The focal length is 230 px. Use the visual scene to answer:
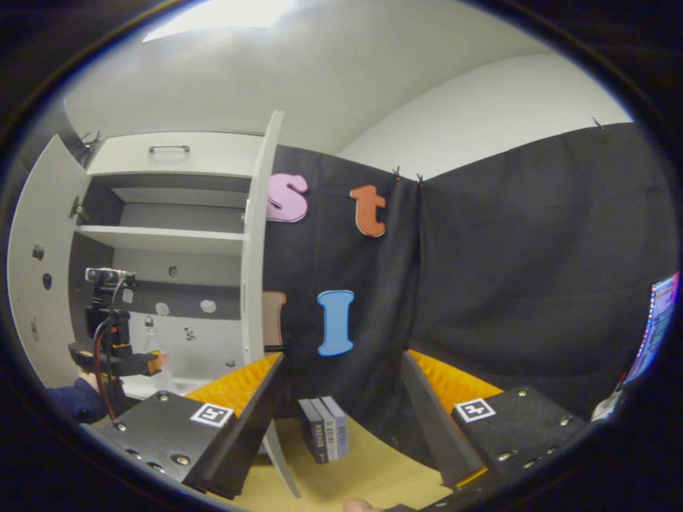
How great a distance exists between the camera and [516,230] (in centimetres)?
66.2

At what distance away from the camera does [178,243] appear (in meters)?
0.47

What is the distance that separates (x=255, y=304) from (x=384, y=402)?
103.7cm

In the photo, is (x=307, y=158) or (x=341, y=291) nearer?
(x=341, y=291)

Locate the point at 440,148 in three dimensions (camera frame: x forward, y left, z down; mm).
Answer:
(1428, -747, -925)

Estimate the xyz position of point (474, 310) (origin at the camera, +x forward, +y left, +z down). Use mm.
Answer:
(723, -497, 227)

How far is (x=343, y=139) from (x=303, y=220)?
2.54 meters

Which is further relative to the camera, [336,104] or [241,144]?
[336,104]

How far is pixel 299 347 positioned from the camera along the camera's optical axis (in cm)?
78.1

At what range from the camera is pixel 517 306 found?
0.58 metres

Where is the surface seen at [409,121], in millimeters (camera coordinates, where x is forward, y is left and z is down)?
(1873, -692, -1561)

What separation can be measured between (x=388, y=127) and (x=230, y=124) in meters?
1.81

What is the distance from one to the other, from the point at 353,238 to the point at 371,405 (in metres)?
0.89

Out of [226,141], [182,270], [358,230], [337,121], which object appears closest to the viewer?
[226,141]

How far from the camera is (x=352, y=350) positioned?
87.3cm

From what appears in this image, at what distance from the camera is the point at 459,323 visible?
2.482 ft

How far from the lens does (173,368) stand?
1.590 ft

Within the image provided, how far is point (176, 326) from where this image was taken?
539mm

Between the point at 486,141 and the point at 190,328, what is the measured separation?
6.093 feet

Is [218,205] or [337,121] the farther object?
[337,121]

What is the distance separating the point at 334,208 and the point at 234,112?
201.5cm

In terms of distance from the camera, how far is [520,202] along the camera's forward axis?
2.176ft

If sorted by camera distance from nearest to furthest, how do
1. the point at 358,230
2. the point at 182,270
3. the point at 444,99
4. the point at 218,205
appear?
the point at 182,270 < the point at 218,205 < the point at 358,230 < the point at 444,99
